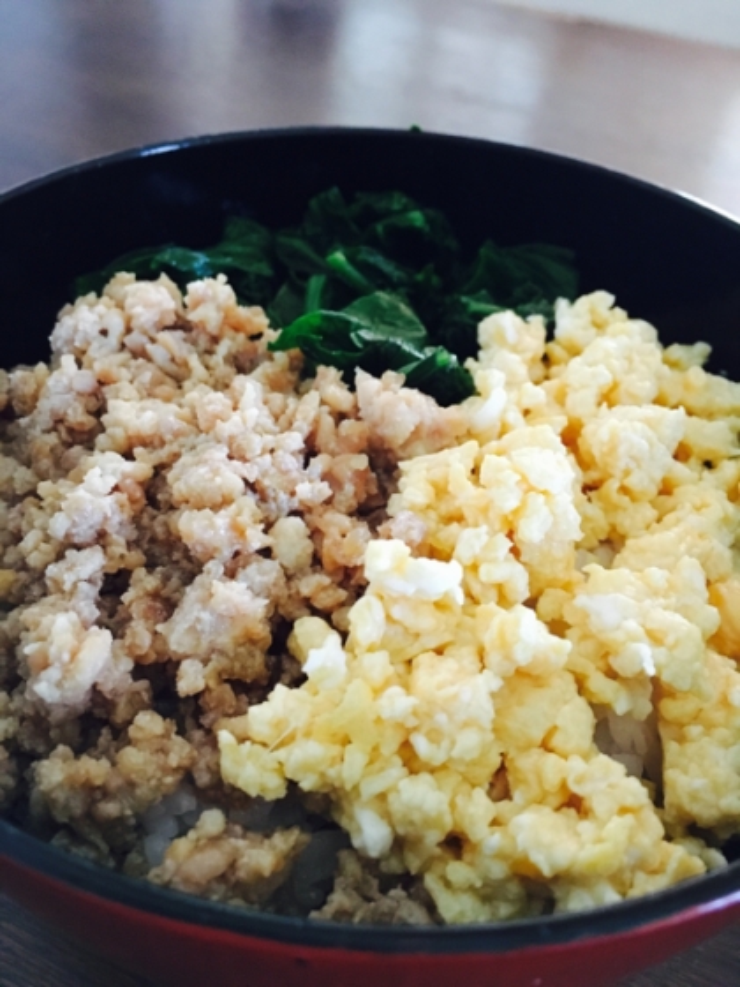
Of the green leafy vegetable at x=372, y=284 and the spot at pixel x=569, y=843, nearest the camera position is the spot at pixel x=569, y=843.
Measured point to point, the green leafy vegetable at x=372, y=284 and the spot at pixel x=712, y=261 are 61 millimetres apart.
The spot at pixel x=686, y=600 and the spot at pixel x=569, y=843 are 41 millimetres apart.
